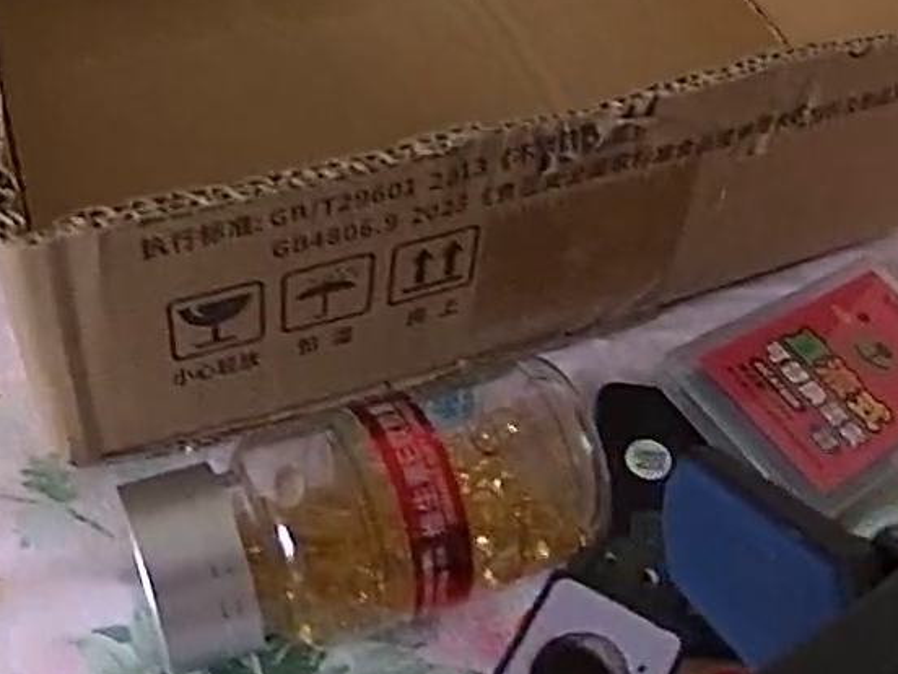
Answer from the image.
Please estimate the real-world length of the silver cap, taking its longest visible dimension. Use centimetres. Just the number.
3.7
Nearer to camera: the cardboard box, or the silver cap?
silver cap
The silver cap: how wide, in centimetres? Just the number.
1.9
